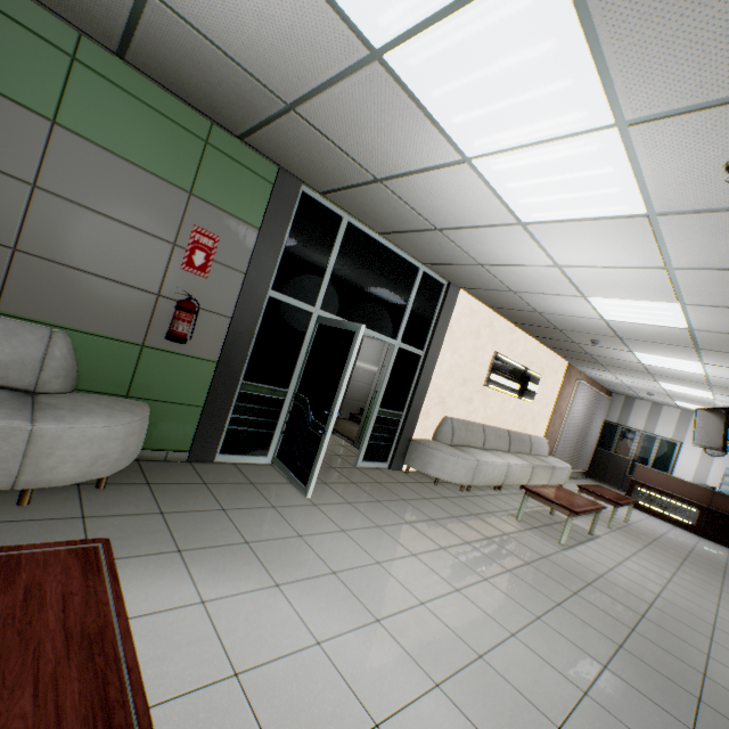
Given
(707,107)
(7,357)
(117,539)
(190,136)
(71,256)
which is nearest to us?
(707,107)

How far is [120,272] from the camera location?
3197 millimetres

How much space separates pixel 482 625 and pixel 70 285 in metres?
4.21

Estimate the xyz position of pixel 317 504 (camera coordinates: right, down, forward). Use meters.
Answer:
(-0.51, 1.49, 3.90)

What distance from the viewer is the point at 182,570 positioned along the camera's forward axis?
2312mm

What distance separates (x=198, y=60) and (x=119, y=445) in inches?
114

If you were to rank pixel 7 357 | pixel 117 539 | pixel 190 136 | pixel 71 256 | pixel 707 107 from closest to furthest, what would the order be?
pixel 707 107 < pixel 117 539 < pixel 7 357 < pixel 71 256 < pixel 190 136

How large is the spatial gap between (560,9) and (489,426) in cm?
706

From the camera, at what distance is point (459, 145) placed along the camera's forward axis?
2605 mm

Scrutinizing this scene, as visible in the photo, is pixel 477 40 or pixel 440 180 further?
pixel 440 180

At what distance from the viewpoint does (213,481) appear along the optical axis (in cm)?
366

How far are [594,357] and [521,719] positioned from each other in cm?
800

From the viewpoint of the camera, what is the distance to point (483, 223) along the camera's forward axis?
3668 millimetres

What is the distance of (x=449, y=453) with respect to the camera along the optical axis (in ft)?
19.6

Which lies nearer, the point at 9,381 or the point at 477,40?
the point at 477,40

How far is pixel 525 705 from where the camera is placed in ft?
6.93

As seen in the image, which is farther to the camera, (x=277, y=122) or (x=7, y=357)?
(x=277, y=122)

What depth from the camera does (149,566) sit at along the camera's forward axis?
7.39ft

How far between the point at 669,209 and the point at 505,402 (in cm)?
616

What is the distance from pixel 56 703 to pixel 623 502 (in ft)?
28.0

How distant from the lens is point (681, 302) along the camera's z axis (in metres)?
4.04

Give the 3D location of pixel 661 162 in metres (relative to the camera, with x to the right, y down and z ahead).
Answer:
(1.78, -1.21, 2.18)

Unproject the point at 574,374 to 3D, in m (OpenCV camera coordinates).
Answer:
(6.21, 0.29, 10.77)
